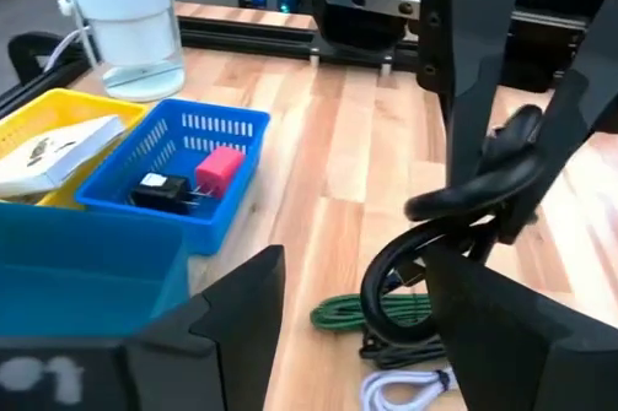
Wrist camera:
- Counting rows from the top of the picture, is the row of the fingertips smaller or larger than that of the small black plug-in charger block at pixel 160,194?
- Larger.
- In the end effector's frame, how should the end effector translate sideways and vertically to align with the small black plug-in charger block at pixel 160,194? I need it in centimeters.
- Left: 14.6 cm; down: 5.8 cm.
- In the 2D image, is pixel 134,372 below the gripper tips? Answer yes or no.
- Yes.
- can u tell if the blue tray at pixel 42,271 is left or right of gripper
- Left.
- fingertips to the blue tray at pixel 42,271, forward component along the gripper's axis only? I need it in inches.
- 6.7 in.
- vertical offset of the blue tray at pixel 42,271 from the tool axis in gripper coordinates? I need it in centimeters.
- Down: 10.7 cm.
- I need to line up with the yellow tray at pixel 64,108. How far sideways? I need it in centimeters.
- Left: 27.5 cm.
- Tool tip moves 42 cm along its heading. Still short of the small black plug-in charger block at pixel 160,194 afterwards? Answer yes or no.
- No.
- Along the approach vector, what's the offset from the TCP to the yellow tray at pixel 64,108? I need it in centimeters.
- 31.3 cm.
